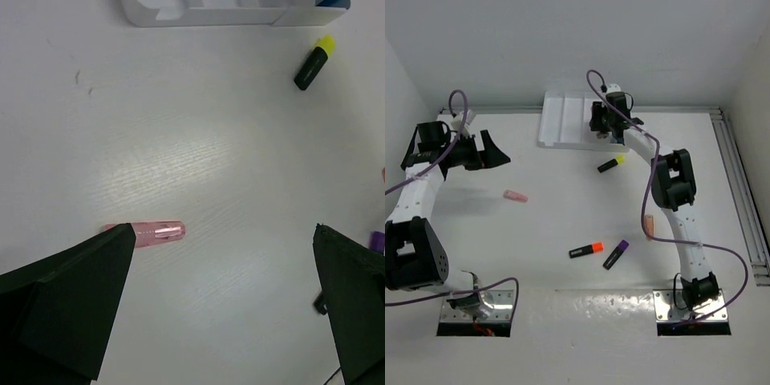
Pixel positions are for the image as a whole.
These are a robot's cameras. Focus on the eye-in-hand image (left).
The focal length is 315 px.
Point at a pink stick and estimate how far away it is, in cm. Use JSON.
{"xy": [155, 233], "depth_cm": 32.4}
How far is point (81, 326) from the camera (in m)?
0.10
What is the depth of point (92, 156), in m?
0.31
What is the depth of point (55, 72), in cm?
29.5
